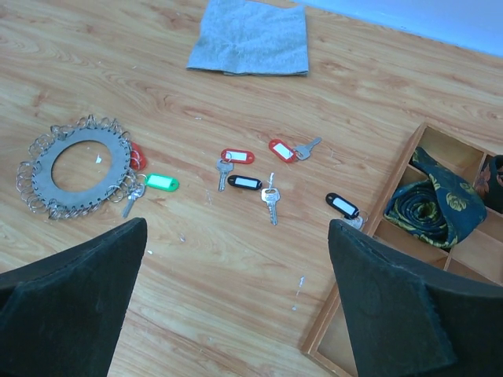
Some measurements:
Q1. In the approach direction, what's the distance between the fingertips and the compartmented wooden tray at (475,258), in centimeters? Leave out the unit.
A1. 9.3

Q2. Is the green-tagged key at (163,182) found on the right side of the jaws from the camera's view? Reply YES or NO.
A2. NO

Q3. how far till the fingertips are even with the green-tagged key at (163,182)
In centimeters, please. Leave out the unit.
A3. 19.8

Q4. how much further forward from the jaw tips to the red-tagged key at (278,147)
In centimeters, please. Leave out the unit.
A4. 25.8

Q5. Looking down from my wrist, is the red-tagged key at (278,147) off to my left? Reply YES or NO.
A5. NO

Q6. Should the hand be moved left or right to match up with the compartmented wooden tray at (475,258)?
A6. right

